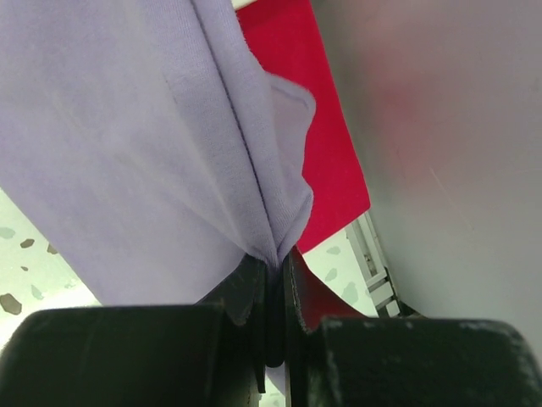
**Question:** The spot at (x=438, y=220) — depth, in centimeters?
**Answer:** 30.2 centimeters

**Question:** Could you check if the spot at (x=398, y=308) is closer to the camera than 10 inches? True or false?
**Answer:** false

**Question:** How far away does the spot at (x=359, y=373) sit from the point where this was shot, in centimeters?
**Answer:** 3.0 centimeters

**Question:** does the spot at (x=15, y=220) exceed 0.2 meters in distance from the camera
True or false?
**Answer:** true

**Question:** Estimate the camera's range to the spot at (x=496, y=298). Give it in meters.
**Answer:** 0.282 meters

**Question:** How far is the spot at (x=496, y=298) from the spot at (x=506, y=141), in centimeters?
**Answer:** 15.0 centimeters

